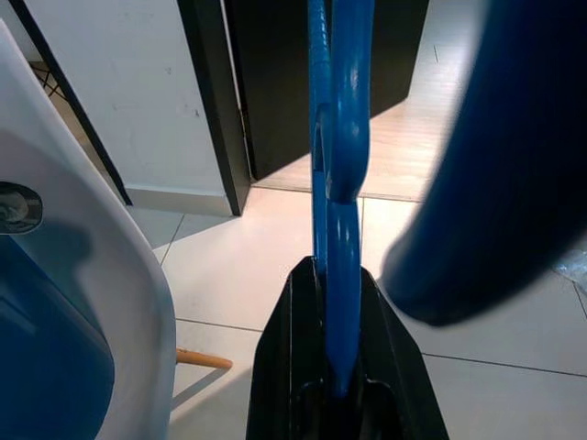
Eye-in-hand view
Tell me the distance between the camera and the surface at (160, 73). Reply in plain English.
The camera is separated from the surface at (160, 73) by 838 millimetres.
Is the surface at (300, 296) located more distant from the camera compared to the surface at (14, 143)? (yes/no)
No.
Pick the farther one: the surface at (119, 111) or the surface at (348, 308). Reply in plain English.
For the surface at (119, 111) versus the surface at (348, 308), the deeper object is the surface at (119, 111).
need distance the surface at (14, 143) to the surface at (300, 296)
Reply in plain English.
The distance of the surface at (14, 143) from the surface at (300, 296) is about 386 millimetres.
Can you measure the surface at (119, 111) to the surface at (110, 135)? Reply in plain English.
A straight line from the surface at (119, 111) to the surface at (110, 135) would be 102 millimetres long.
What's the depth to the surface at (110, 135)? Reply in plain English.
Along the camera's viewing axis, the surface at (110, 135) is 1015 millimetres out.
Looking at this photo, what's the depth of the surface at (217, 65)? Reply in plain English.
The image puts the surface at (217, 65) at a depth of 875 millimetres.
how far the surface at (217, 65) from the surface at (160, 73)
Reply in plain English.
The straight-line distance between the surface at (217, 65) and the surface at (160, 73) is 133 millimetres.
